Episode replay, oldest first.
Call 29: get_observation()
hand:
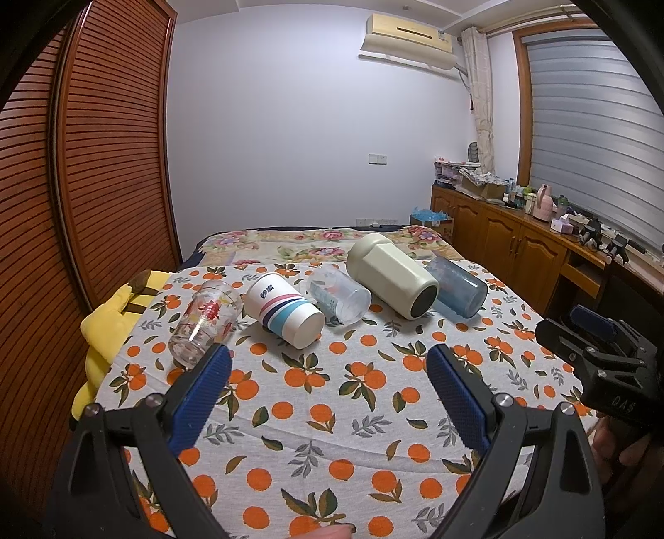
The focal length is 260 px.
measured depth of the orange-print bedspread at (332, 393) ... 24.0 centimeters.
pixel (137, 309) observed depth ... 48.0 centimeters.
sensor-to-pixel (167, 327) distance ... 30.8 centimeters.
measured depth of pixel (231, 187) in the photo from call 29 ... 201.1 centimeters.
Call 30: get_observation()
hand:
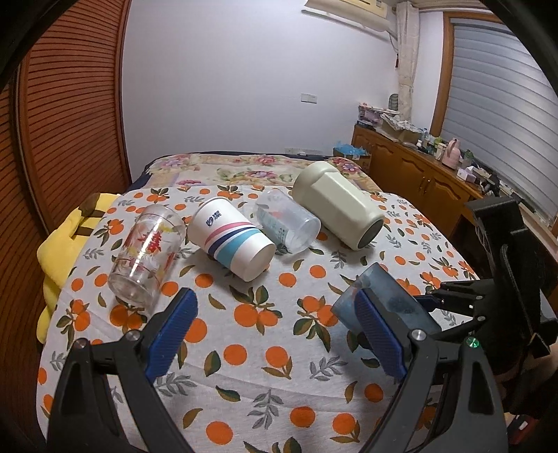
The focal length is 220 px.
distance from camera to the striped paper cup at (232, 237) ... 21.2 centimeters.
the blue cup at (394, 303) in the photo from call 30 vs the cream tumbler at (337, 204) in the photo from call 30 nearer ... The blue cup.
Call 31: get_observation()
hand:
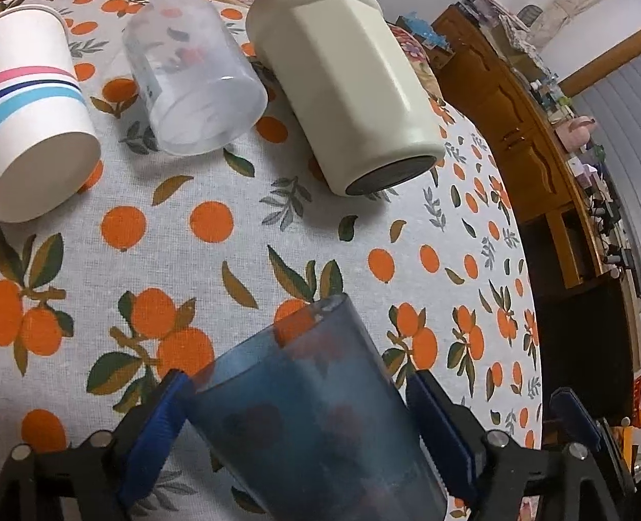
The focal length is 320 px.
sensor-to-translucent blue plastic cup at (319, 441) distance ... 7.1 centimeters.
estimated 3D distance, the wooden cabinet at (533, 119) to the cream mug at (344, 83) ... 148.5 centimeters.
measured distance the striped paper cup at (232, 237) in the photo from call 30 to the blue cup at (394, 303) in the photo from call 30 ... 16.5 centimeters.
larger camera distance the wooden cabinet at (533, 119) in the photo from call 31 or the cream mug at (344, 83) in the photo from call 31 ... The wooden cabinet.
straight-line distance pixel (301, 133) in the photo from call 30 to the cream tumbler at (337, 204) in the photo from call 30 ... 207.2 centimeters.
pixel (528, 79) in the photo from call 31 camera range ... 123.0 centimeters.
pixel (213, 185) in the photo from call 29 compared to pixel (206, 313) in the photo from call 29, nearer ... Pixel (206, 313) in the photo from call 29.
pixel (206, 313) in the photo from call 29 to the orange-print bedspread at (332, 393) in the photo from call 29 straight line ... 16.2 centimeters.
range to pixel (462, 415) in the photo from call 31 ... 7.7 centimeters.
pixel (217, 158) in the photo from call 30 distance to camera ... 125.3 centimeters.
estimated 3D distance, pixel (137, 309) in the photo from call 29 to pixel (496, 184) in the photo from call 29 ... 216.9 centimeters.
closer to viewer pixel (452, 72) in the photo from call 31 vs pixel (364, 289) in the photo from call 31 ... Pixel (364, 289) in the photo from call 31.
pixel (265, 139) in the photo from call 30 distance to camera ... 206.3 centimeters.
